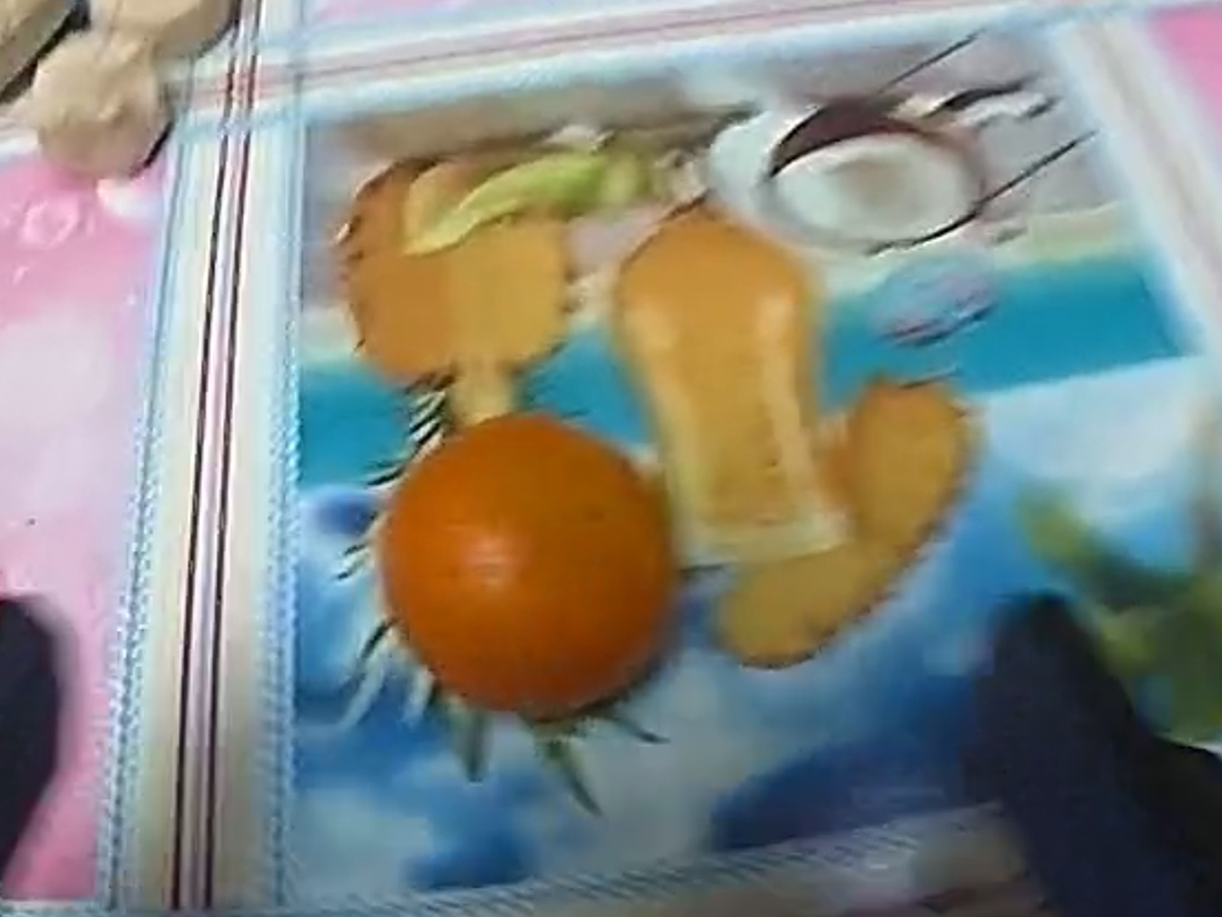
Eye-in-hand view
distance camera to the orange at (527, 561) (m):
0.127
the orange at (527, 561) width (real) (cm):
2.9
